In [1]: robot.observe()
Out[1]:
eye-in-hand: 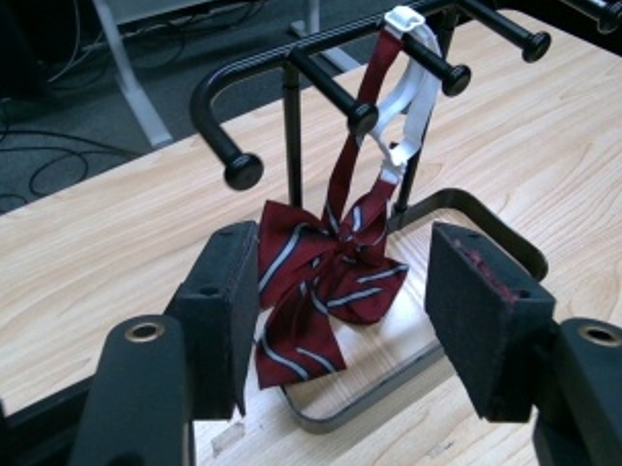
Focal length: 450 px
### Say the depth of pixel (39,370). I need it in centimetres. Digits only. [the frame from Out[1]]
29.1

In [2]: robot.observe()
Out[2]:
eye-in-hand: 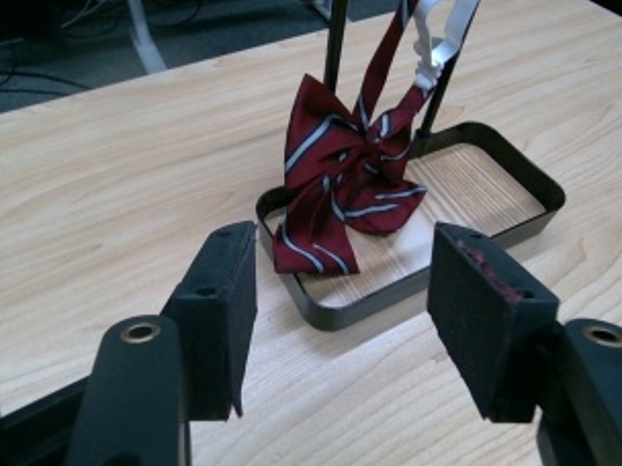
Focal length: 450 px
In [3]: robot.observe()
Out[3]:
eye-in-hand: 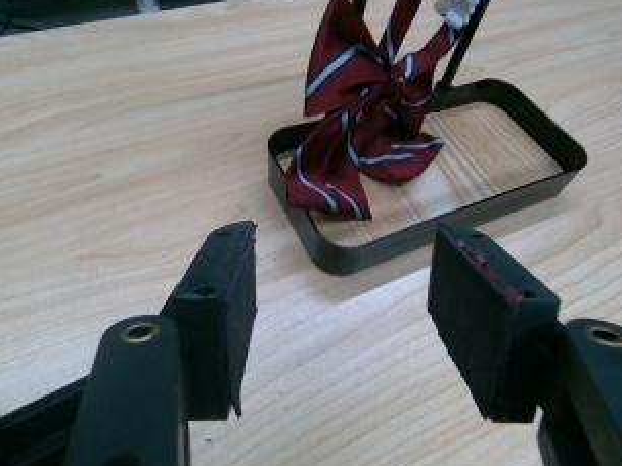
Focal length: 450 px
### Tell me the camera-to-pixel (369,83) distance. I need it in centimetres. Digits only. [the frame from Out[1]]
18.9

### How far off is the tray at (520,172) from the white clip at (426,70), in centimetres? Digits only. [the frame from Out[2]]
12.8

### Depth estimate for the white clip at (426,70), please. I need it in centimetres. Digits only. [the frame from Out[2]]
25.8

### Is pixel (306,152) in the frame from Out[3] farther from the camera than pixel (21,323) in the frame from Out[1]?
No.

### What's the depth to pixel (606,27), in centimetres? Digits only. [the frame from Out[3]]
46.3

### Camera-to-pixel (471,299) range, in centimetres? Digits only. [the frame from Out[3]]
8.4

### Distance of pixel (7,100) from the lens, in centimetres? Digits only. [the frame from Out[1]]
153.5

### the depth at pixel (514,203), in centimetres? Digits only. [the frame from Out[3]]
28.5

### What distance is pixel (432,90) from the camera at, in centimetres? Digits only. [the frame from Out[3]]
32.3

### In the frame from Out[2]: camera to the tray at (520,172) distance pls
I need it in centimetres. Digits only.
33.4

